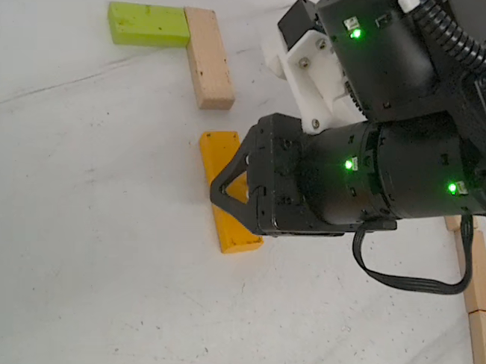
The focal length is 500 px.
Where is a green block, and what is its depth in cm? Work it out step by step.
Pixel: (144, 24)
Endpoints: (109, 22), (187, 27)
Apparent span = √((187 - 109)² + (27 - 22)²) = 78 px
Actual span ≈ 6.1 cm
Depth = focal length × actual span / apparent span = 500 × 6.1 / 78 = 39.1 cm
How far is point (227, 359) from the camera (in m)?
0.341
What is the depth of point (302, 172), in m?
0.301
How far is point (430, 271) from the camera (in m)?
0.461
